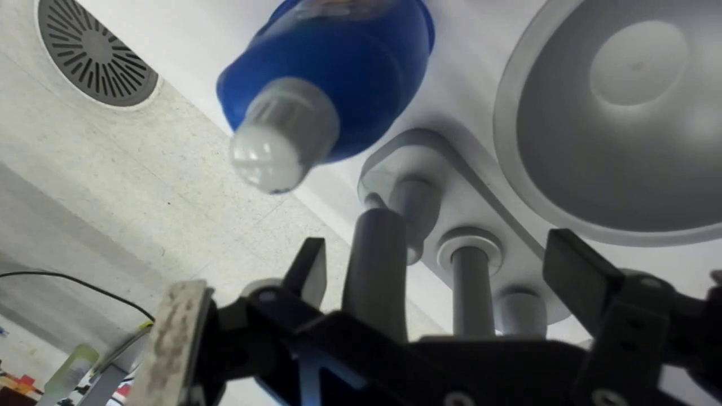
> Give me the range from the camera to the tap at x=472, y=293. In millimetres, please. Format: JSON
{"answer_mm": 208}
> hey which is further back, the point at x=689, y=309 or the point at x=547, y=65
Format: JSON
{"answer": "point at x=547, y=65"}
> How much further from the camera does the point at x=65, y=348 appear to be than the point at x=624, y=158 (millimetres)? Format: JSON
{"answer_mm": 1352}
